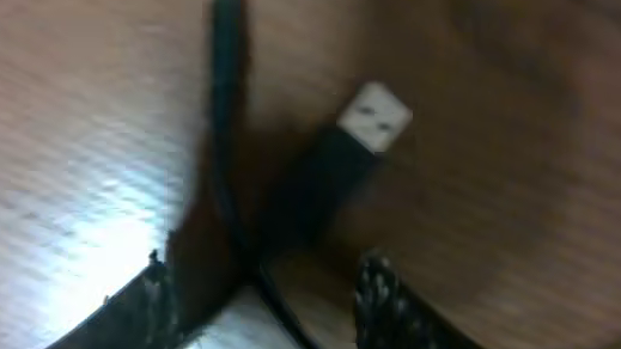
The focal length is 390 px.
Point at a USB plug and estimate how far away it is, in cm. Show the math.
Location: (373, 121)
Edges: (260, 251), (396, 97)
Size in the image = √((396 − 260)² + (251 − 97)²) = 205 px
Actual size ≈ 5.1 cm
Depth = focal length × actual size / size in the image = 390 × 5.1 / 205 = 9.7 cm
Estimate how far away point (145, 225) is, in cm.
9.9
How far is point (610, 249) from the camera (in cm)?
9.9
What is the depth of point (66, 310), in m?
0.101
